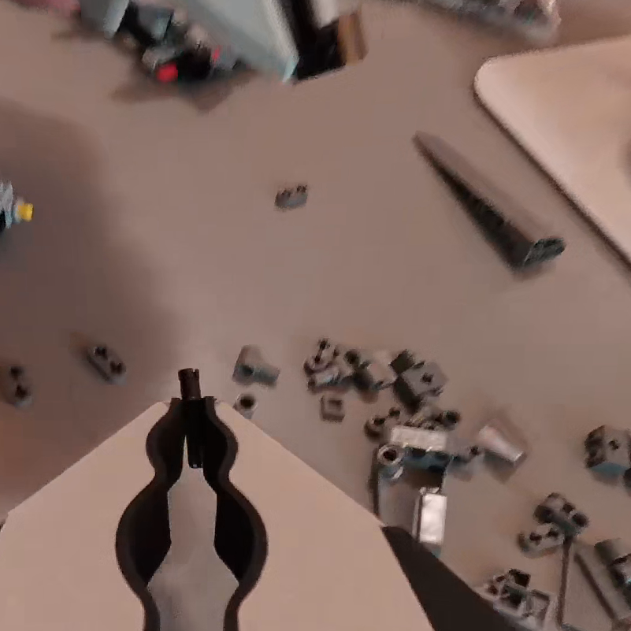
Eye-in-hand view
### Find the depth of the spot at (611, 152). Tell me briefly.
The depth is 38.7 cm.

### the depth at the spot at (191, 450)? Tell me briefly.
I'd estimate 13.2 cm.

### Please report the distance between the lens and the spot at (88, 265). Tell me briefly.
Looks like 23.3 cm.

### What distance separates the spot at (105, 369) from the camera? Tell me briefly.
Estimated at 20.3 cm.

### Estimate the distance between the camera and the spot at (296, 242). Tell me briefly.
Roughly 27.7 cm.

